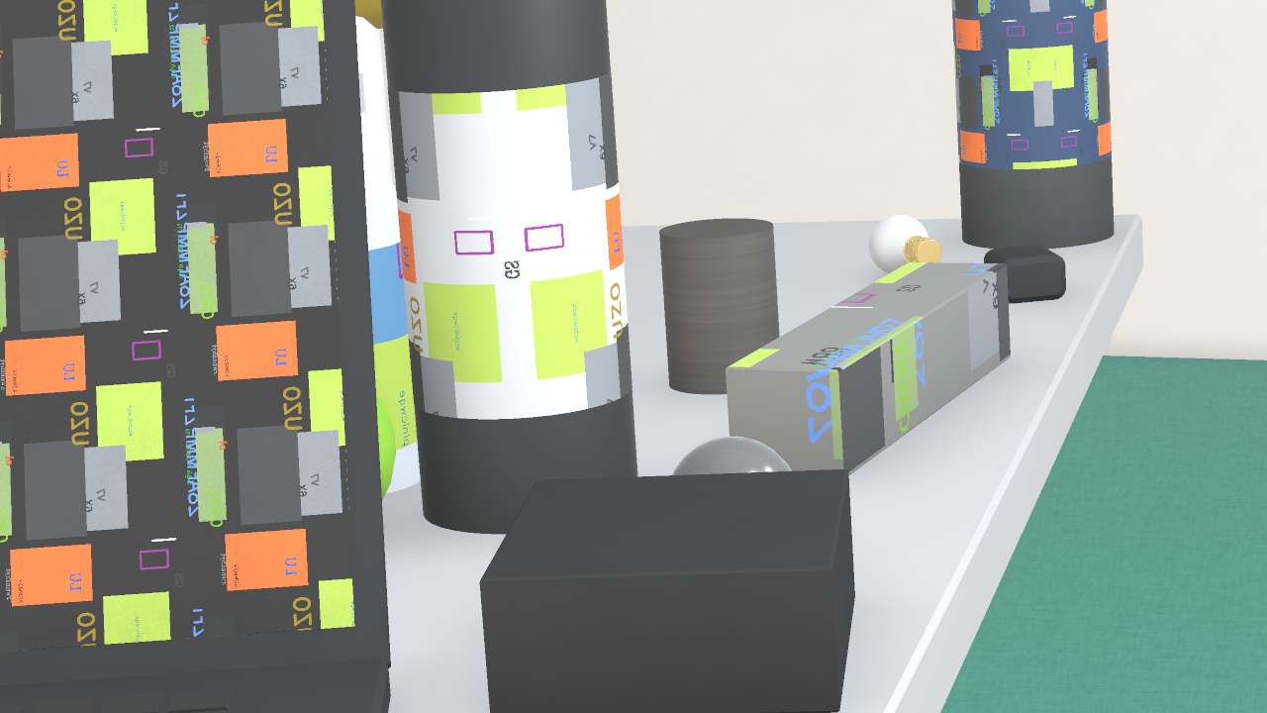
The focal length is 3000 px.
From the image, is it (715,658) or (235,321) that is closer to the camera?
(715,658)

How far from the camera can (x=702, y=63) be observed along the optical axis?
4819mm

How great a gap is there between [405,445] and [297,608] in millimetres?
239

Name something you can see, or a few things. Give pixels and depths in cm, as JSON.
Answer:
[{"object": "bulb", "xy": [902, 244], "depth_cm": 141.2}]

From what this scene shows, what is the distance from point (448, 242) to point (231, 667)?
0.672 feet

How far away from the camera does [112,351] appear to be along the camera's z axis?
2.838ft

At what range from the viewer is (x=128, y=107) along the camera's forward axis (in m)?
0.881

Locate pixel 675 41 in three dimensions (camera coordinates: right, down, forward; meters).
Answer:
(0.068, -0.508, 4.831)

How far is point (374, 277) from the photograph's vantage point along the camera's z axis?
3.497 feet

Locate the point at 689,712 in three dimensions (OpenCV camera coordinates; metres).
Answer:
(0.015, 0.097, 0.814)

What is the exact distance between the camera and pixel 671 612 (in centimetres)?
80.9

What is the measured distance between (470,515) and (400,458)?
73mm

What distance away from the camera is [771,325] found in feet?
3.967

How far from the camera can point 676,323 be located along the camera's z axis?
3.961 ft

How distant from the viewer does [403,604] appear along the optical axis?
940 millimetres

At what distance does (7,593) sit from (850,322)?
0.389m

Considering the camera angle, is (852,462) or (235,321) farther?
(852,462)

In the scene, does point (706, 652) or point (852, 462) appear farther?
point (852, 462)
